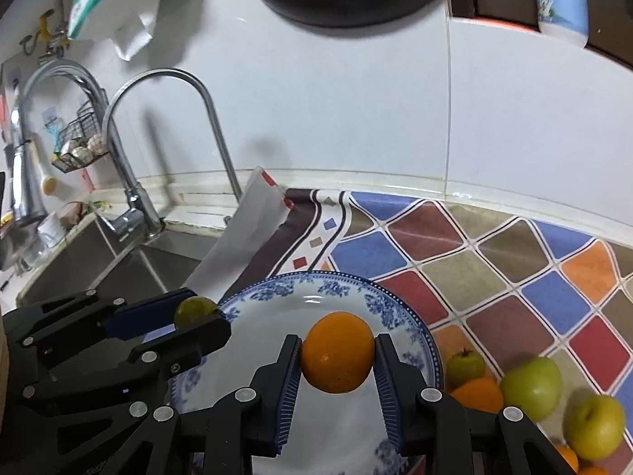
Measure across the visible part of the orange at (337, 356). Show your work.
Physical size ≈ 3.5 cm
Opposite edges: (337, 311), (337, 393)
Size in pixels = 393 - 311 = 82 px
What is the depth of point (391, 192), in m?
0.319
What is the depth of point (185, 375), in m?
0.206
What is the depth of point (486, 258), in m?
0.283
